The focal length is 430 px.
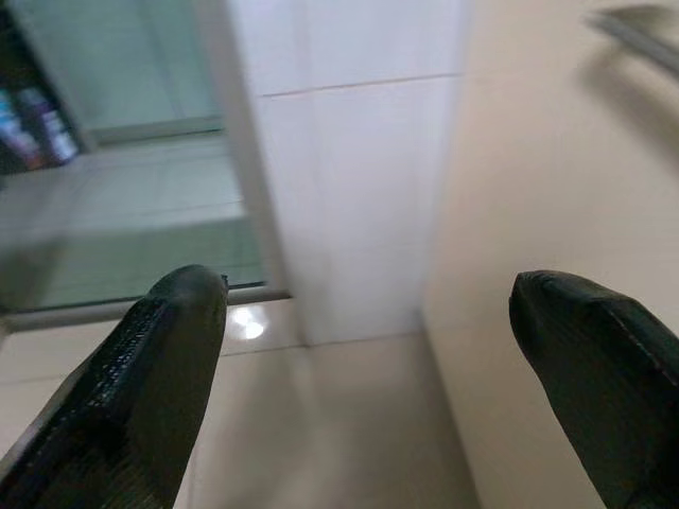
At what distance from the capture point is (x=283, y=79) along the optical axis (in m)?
0.515

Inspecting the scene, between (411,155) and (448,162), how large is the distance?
0.198ft

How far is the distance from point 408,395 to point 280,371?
0.260 metres

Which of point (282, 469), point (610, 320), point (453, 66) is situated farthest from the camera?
point (282, 469)

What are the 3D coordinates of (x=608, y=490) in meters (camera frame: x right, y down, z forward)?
(0.045, 0.041, 0.072)

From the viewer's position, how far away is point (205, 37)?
54.5cm

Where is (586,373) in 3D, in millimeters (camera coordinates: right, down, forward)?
(43, 22, 74)

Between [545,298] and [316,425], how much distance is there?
0.809 meters

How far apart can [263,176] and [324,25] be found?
23.9 centimetres

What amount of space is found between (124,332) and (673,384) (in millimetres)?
81

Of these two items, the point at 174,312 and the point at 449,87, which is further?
the point at 449,87

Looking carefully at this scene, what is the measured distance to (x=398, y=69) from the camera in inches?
20.25

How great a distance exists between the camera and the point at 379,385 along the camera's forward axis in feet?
2.747

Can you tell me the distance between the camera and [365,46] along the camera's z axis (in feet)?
1.614

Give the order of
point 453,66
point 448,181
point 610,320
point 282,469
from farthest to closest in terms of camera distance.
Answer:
point 282,469 → point 448,181 → point 453,66 → point 610,320

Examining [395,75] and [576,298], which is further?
[395,75]

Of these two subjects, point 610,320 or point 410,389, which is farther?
point 410,389

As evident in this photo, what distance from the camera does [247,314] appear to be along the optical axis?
95.0 cm

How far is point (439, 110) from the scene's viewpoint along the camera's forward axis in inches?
22.06

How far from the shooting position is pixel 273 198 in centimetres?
66.4

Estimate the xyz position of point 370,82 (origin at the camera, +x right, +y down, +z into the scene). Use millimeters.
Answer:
(39, -207, 524)

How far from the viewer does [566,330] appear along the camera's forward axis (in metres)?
0.079

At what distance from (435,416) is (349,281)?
305mm
